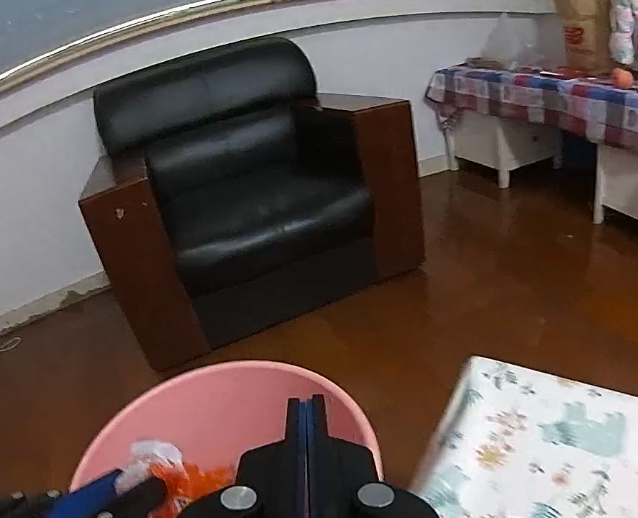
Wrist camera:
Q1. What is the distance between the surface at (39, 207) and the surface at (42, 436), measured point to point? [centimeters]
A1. About 92.2 cm.

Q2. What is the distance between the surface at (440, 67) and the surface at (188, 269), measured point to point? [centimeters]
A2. About 158.4 cm.

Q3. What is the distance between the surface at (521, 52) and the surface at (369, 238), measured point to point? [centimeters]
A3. About 116.3 cm.

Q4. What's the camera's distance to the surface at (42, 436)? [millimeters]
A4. About 994 mm.

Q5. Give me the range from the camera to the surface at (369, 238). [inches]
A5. Looks like 49.1 in.

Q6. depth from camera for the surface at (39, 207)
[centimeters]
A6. Close to 149.1 cm.

